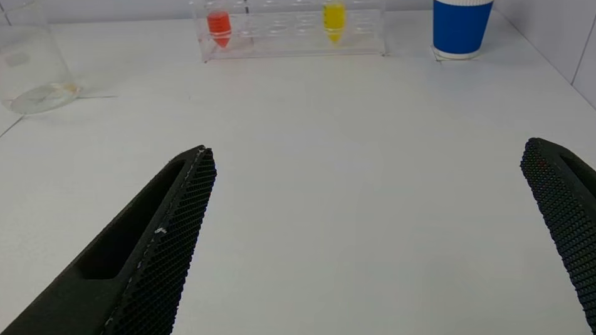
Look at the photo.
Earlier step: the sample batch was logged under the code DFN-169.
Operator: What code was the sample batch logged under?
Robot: The sample batch was logged under the code DFN-169.
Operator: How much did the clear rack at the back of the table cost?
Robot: Can't tell from the photo
Operator: How far back from the lens is the yellow tube at pixel (334, 17)? I need it in cm. Answer in JSON.
Robot: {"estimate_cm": 49.6}
Operator: Roughly how far is the yellow tube at pixel (334, 17) from the point at (303, 83) in the actual scene? I need it in cm. Answer in JSON.
Robot: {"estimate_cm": 9.9}
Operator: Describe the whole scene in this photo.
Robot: Two black, textured gripper fingers reach in from the sides over a mostly empty white surface. Along the back are a clear rack holding a red tube and a yellow tube, and a blue and white cup to its right. A clear container stands at the left edge.
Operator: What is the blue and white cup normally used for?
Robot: Holding drinks
Operator: which is nearer, the red-orange tube at pixel (219, 25) or the point at (325, 293)
Answer in JSON.
Robot: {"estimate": "point at (325, 293)"}
Operator: In this picture, how far from the camera is the point at (27, 247)? I need it in cm. Answer in JSON.
Robot: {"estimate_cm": 30.7}
